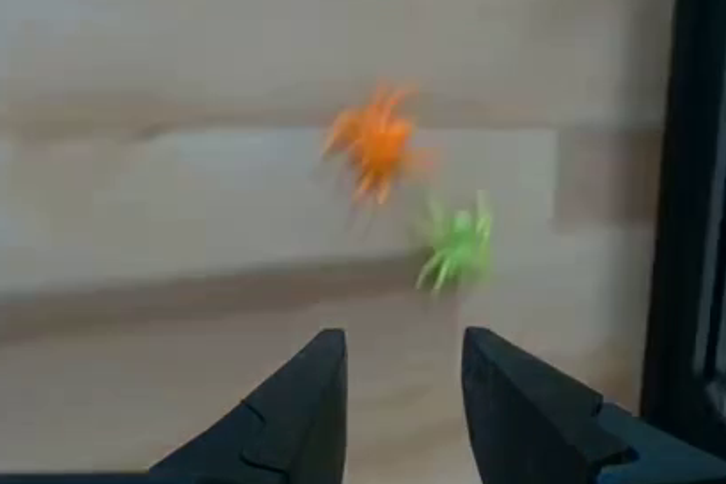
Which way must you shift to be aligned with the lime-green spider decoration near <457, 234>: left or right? Hmm, right.
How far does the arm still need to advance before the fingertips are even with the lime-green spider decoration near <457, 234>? It's 7.7 centimeters.
